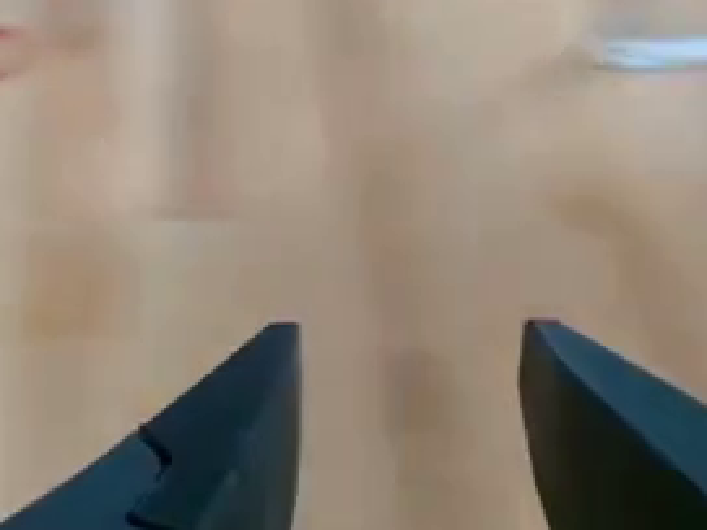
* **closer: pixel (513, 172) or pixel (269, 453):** Pixel (269, 453)
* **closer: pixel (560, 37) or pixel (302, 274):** Pixel (302, 274)
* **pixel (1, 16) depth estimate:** 15.0 inches
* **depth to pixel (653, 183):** 14.7 inches
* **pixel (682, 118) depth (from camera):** 15.5 inches
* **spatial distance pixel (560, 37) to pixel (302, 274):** 7.3 inches
